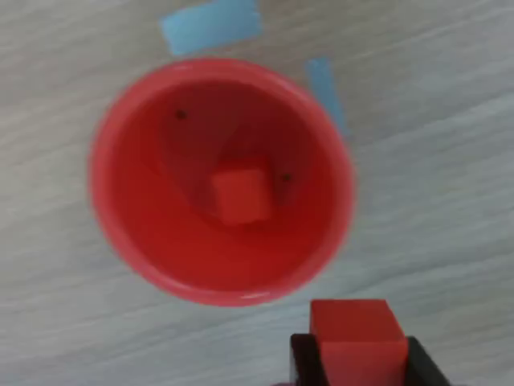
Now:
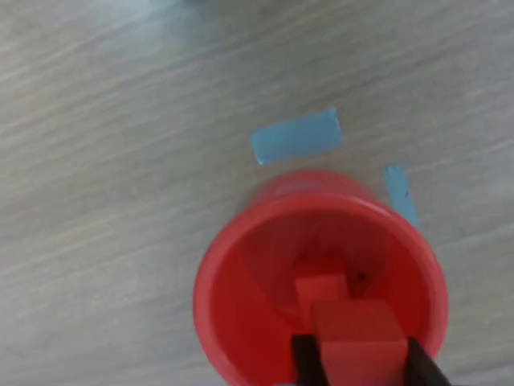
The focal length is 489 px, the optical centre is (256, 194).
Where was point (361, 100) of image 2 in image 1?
out of view
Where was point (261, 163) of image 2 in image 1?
[174, 54]
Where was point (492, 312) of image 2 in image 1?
[415, 215]
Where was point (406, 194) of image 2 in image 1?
[329, 90]
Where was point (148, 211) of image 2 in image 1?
[54, 110]
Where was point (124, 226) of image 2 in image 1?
[28, 127]
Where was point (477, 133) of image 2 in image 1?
[402, 22]
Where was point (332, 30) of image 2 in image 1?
out of view
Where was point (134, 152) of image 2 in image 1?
[32, 41]
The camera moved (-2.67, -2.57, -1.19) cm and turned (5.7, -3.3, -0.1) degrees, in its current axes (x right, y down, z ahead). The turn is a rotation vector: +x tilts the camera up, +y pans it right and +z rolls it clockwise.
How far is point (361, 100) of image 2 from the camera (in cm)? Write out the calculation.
Match in image 1: out of view, so can't triangulate
Depth: about 23.5 cm
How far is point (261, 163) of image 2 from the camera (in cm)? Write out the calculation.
Match in image 1: (174, 54)
Lens distortion: small
Corrected for the turn = (174, 54) rotated by (-5.7, 3.3, 0.1) degrees = (204, 106)
Disparity in x = 204 - 261 = -57 px
Pixels from centre = 204 - 256 = -52 px
Depth = (focal length * move right - pixels from centre * move ahead) / disparity = (489 * (-2.67) - (-52) * (-1.19)) / (-57) = (-1305.63 - 61.88) / (-57) = -1367.51 / (-57) = 24.0 cm
